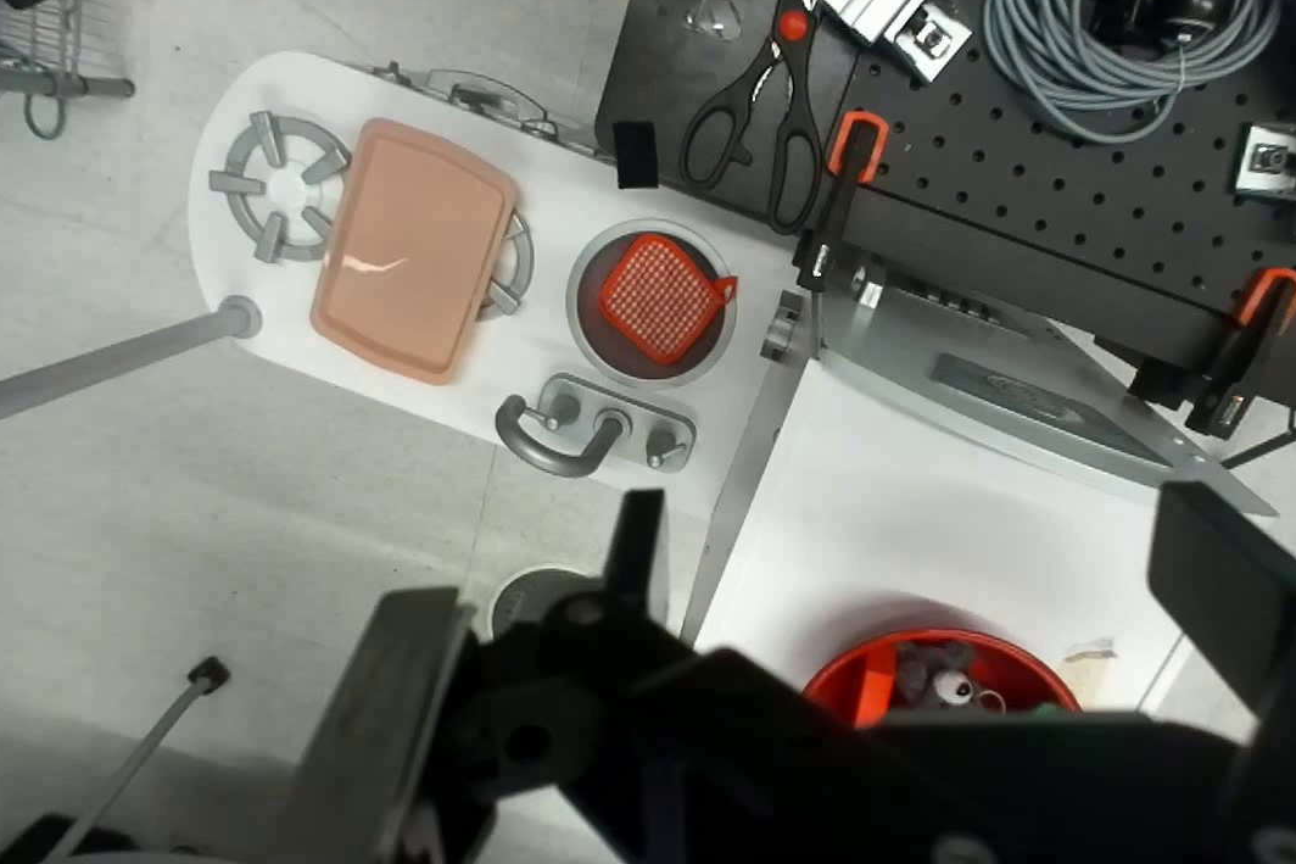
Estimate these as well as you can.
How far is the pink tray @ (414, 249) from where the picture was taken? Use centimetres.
84.1 centimetres
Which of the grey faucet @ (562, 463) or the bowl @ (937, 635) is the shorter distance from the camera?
the bowl
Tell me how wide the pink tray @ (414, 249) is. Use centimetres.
15.4 centimetres
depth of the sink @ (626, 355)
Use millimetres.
886 millimetres
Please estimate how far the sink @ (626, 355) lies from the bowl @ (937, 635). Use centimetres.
51.7 centimetres
